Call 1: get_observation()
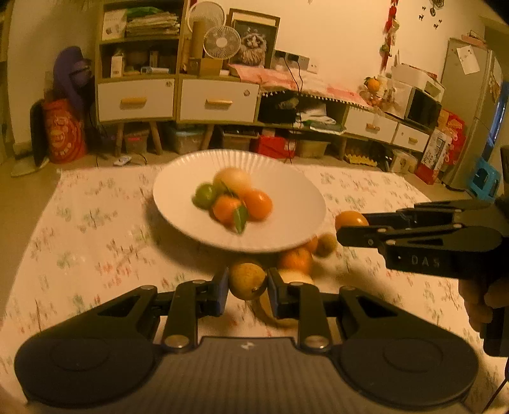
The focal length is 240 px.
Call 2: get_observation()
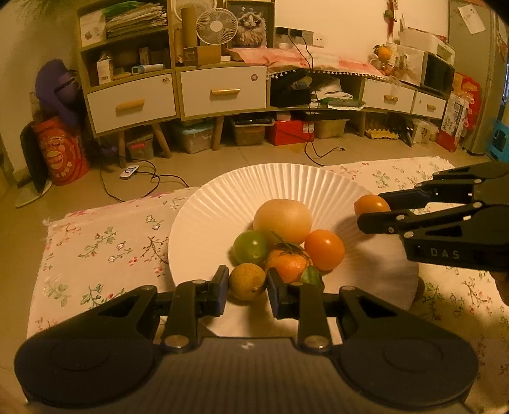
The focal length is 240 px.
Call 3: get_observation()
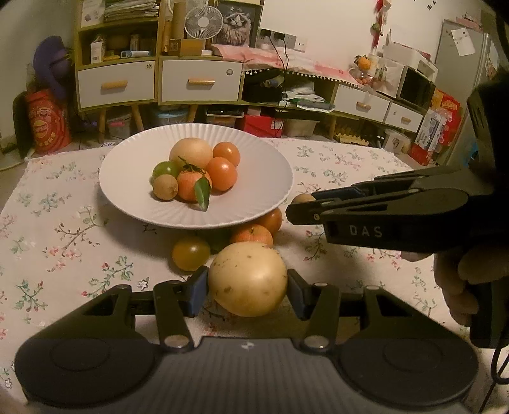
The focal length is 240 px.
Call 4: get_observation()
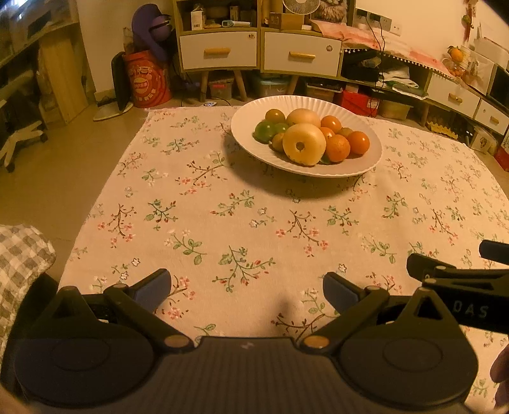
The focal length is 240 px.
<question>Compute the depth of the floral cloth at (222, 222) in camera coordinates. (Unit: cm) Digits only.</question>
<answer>24.7</answer>
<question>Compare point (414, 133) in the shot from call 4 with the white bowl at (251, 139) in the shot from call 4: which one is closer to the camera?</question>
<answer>white bowl at (251, 139) in the shot from call 4</answer>
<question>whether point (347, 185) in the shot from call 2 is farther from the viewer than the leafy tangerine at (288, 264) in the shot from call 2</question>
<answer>Yes</answer>
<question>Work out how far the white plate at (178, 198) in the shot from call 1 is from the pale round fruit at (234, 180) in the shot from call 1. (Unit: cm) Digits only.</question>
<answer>7.1</answer>
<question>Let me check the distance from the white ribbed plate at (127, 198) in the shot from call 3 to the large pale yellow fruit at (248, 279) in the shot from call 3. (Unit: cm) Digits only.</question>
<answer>14.3</answer>
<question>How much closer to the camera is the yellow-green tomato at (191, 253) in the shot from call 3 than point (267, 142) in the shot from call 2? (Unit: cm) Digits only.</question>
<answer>97.6</answer>
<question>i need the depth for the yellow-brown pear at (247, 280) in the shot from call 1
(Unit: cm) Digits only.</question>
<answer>14.7</answer>
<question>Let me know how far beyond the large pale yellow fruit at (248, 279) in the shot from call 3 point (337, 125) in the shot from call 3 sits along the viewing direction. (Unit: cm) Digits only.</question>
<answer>124.7</answer>
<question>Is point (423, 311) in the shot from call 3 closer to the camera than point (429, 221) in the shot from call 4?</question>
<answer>Yes</answer>
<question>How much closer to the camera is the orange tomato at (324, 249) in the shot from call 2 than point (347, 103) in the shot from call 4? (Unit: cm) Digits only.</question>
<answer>87.5</answer>
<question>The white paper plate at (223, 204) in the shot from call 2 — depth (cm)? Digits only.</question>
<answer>23.1</answer>
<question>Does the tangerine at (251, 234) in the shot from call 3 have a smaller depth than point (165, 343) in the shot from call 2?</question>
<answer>No</answer>
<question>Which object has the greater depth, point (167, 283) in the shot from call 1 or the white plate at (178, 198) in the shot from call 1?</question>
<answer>white plate at (178, 198) in the shot from call 1</answer>
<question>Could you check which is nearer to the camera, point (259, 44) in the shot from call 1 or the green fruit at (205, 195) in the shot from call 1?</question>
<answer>green fruit at (205, 195) in the shot from call 1</answer>
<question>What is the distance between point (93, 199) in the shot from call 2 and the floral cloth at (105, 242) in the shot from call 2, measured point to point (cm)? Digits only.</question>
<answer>77.3</answer>
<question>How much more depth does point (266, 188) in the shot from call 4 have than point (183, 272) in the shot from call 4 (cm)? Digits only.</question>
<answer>7.1</answer>
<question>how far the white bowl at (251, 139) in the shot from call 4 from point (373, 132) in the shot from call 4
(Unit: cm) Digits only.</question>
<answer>18.8</answer>
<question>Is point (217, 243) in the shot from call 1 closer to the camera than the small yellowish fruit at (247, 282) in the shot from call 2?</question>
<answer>No</answer>
